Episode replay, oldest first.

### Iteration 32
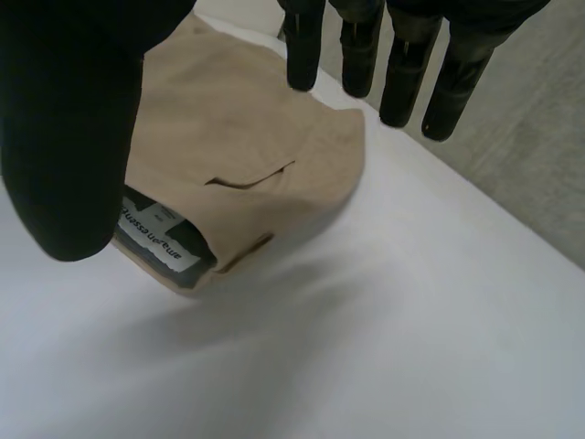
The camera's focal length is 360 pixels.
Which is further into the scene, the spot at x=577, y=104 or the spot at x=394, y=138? the spot at x=394, y=138
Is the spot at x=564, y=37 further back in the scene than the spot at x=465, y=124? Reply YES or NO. NO
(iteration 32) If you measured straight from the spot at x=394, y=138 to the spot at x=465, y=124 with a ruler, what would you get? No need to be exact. 5 inches

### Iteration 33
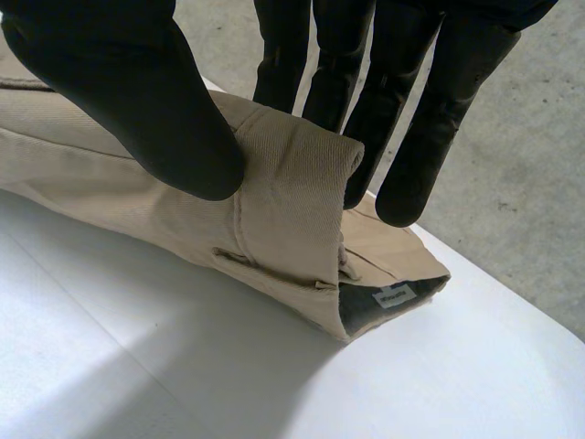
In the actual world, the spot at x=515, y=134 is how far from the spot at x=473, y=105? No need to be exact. 3 inches
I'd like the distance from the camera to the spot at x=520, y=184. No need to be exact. 22 inches

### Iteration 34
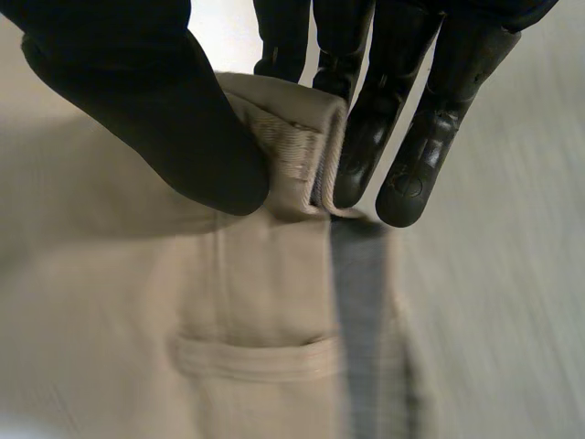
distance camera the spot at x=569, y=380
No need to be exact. 19 inches
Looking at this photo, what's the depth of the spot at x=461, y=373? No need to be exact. 22 inches
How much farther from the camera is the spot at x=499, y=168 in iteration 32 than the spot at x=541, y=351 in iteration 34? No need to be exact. 3 inches
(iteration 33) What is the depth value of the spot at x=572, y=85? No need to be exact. 20 inches
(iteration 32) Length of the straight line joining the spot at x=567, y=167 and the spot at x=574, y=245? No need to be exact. 5 inches
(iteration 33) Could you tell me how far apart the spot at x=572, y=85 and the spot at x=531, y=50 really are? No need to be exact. 3 inches
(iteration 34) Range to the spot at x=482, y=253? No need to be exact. 22 inches
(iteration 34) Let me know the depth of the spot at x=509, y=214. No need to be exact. 21 inches
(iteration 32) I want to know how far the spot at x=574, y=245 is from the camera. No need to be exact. 21 inches
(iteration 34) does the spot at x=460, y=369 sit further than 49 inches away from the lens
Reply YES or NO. NO
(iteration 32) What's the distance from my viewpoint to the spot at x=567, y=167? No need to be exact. 21 inches
